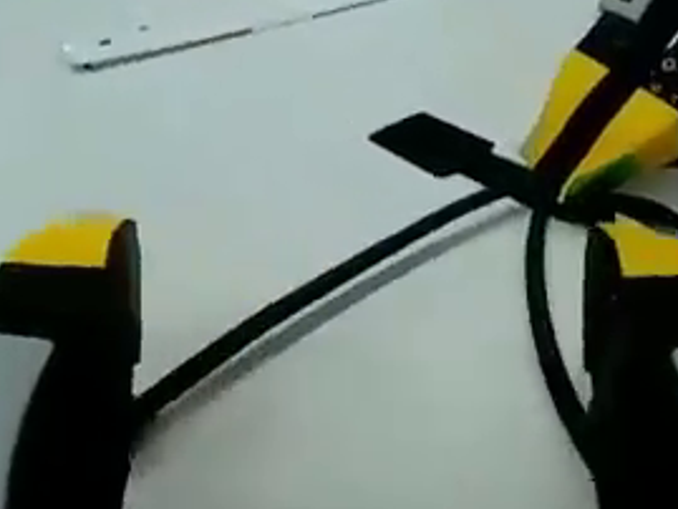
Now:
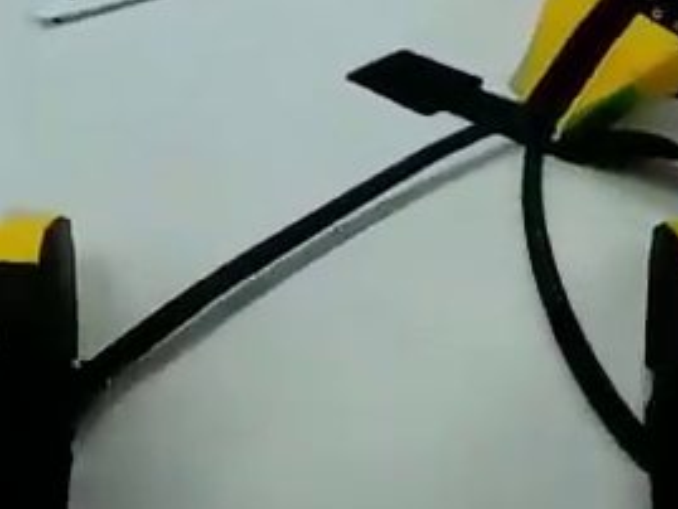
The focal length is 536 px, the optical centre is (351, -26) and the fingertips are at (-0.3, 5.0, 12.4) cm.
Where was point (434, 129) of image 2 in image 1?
[449, 191]
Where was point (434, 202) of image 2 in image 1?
[448, 261]
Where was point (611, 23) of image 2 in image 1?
[613, 97]
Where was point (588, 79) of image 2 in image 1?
[591, 148]
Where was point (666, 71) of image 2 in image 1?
[662, 142]
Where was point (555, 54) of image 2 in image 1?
[562, 124]
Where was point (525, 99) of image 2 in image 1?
[534, 165]
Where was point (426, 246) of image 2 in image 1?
[438, 299]
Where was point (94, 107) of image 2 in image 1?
[128, 155]
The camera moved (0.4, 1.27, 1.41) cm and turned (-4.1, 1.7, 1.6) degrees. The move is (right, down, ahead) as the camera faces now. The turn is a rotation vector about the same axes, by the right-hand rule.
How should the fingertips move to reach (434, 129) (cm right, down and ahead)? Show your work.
Match in image 1: (449, 191)
Lens distortion: too large to triangulate
Estimated depth ≈ 17.4 cm
Right of the camera ≈ 2.8 cm
Down from the camera ≈ 5.2 cm
From the fingertips = (right, down, depth) − fingertips = (2.8, 5.2, 17.4) − (-0.3, 5.0, 12.4) = (3.1, 0.2, 5.0) cm
Between the fingers? no
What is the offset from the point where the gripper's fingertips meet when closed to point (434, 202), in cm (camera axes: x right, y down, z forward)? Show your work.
Match in image 1: (448, 261)
Lens distortion: too large to triangulate
Estimated depth ≈ 13.8 cm
Right of the camera ≈ 2.3 cm
Down from the camera ≈ 6.3 cm
From the fingertips = (right, down, depth) − fingertips = (2.3, 6.3, 13.8) − (-0.3, 5.0, 12.4) = (2.6, 1.3, 1.4) cm
Between the fingers? maybe
